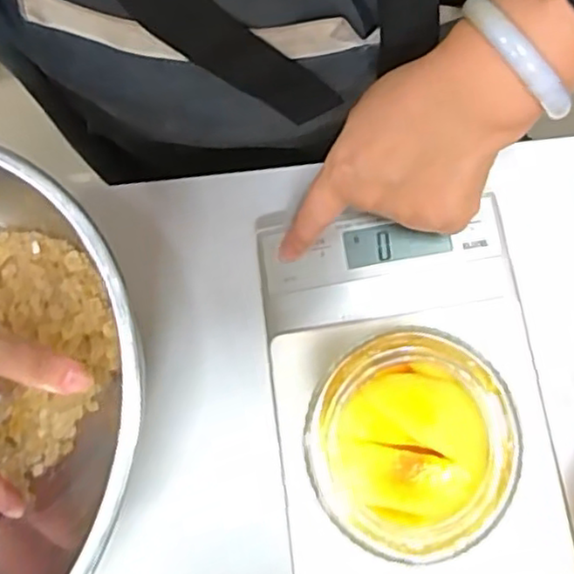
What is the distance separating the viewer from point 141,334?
1.385 ft

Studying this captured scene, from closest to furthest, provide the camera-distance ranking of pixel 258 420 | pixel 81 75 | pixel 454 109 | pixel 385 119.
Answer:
1. pixel 454 109
2. pixel 385 119
3. pixel 81 75
4. pixel 258 420

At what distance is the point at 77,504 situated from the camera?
1.375ft

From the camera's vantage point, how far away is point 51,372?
36.9 cm

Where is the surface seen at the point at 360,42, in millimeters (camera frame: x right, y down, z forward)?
(38, -127, 327)

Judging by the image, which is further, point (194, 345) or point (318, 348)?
point (194, 345)

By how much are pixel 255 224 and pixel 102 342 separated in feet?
0.359

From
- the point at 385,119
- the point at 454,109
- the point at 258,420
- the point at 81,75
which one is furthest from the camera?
the point at 258,420

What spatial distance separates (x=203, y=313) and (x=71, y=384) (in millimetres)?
82

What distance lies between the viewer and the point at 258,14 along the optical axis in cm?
29.0

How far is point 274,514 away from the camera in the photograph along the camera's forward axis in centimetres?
39.5

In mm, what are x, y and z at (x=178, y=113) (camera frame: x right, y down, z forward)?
(-60, -98, 371)

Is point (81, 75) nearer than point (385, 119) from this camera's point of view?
No

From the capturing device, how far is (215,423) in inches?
16.00

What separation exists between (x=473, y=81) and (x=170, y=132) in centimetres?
19.5

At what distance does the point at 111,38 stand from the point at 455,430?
23.7 centimetres

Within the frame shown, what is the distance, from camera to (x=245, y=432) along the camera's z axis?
1.326 feet

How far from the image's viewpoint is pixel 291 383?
0.375 m

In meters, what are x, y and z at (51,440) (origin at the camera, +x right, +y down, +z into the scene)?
(-0.132, 0.082, 0.428)

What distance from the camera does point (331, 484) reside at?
0.281 m

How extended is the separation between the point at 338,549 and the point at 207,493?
0.076m

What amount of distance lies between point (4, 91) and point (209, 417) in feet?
4.037

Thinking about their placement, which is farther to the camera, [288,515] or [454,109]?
[288,515]
